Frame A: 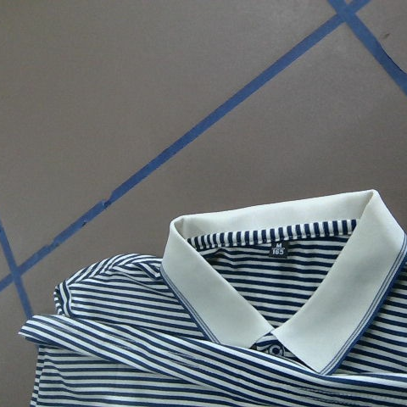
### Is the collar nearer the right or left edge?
right

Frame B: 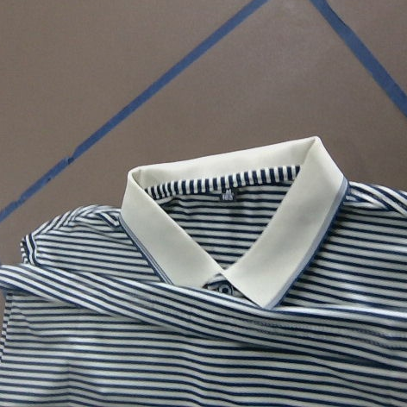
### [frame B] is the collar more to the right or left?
right

